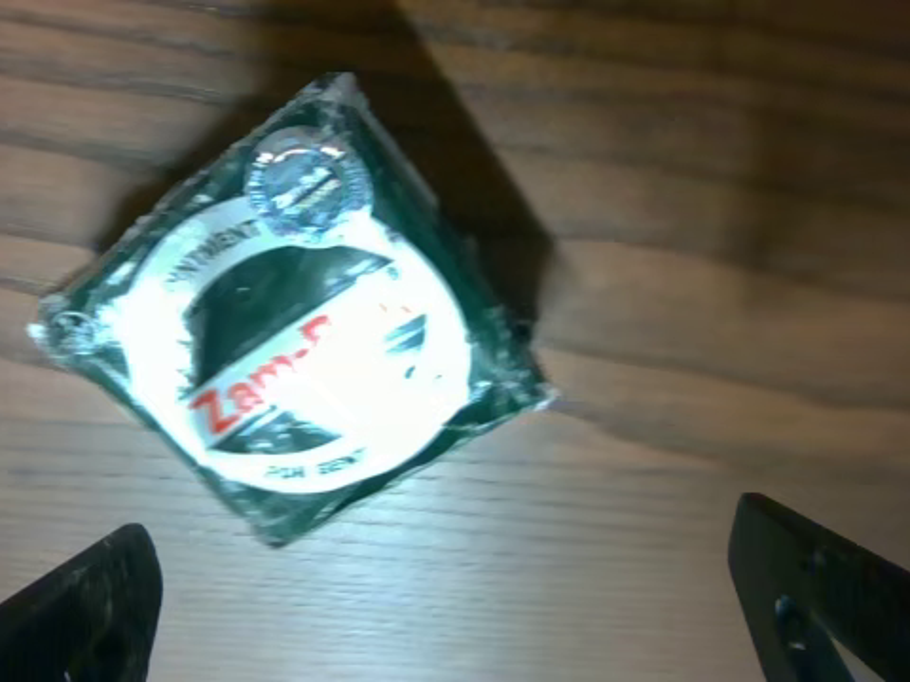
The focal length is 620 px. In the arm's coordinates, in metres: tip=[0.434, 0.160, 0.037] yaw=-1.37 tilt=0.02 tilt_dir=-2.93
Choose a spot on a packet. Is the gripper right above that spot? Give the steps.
Packet: pixel (287, 321)
Going straight down, the gripper lands at: (426, 483)
Offset right in the image ~ -0.022 m
Offset up in the image ~ 0.033 m
Image right, in the arm's axes = (cos(yaw), sin(yaw)) = (cos(-1.37), sin(-1.37)) = (0.199, -0.980)
Image up, in the arm's axes = (-sin(yaw), cos(yaw)) = (0.980, 0.199)
Move = offset right * image right + offset up * image up = -0.022 * (0.199, -0.980) + 0.033 * (0.980, 0.199) = (0.028, 0.028) m
New position = tip + move = (0.434, 0.160) + (0.028, 0.028) = (0.462, 0.188) m
Length of the move = sqrt(0.028**2 + 0.028**2) = 0.040 m
Lined up (within 0.02 m)? 0.040 >= 0.02, so no
